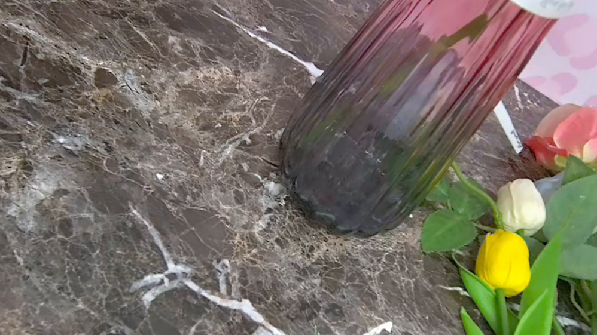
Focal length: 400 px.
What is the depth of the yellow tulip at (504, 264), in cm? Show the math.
Real size ≈ 4.1 cm
Edge pixels: (493, 287), (519, 236)
Apparent size = sqrt((519 - 493)^2 + (287 - 236)^2) = 57 px
Depth = focal length * real size / apparent size = 400 * 4.1 / 57 = 28.8 cm
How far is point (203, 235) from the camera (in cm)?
24.3
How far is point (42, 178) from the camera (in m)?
0.225
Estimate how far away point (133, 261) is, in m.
0.221
